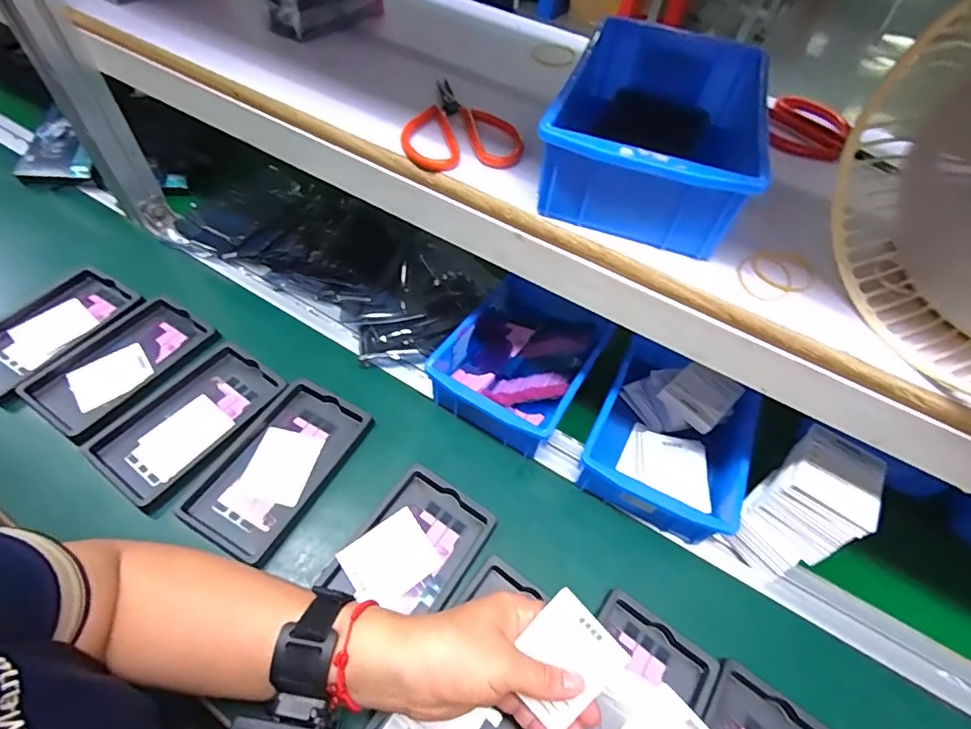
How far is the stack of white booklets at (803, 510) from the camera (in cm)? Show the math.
Edges: (867, 450), (758, 571)
True size across the line of sight ≈ 13.5 cm
Size in pixels = √((867 - 758)² + (571 - 450)²) = 163 px
Focal length ≈ 500 px
Distance = focal length × true size / size in pixels = 500 × 13.5 / 163 = 41.4 cm
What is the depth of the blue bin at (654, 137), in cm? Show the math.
Edges: (657, 24), (657, 248)
True size across the line of sight ≈ 16.1 cm
Size in pixels = 248 - 24 = 224 px
Distance = focal length × true size / size in pixels = 500 × 16.1 / 224 = 35.9 cm
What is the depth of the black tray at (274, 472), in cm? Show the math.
Edges: (334, 394), (215, 545)
True size across the line of sight ≈ 17.6 cm
Size in pixels = √((334 - 215)² + (545 - 394)²) = 192 px
Distance = focal length × true size / size in pixels = 500 × 17.6 / 192 = 45.8 cm
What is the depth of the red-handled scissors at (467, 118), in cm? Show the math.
Edges: (426, 108), (513, 166)
True size across the line of sight ≈ 8.2 cm
Size in pixels = √((513 - 426)² + (166 - 108)²) = 105 px
Distance = focal length × true size / size in pixels = 500 × 8.2 / 105 = 39.0 cm
